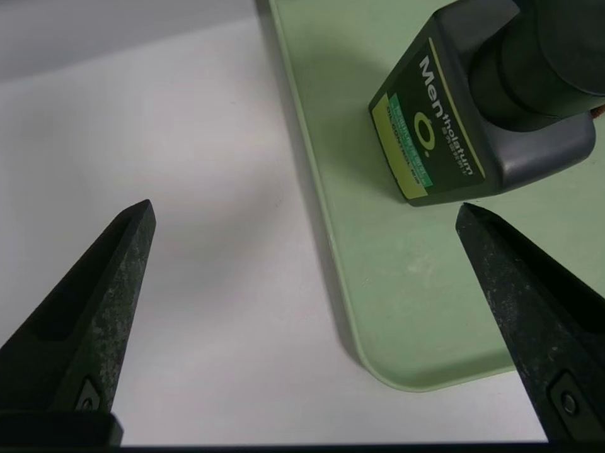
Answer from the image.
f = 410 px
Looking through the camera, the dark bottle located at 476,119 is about 0.131m away.
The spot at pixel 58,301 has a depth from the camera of 0.079m.
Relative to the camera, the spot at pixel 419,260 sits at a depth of 0.231m.
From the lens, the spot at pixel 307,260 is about 0.230m away.
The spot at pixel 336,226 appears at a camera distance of 0.229m.
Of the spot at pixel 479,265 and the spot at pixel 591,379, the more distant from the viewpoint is the spot at pixel 479,265.
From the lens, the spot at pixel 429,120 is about 0.157m away.
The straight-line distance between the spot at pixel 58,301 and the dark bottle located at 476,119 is 0.126m.
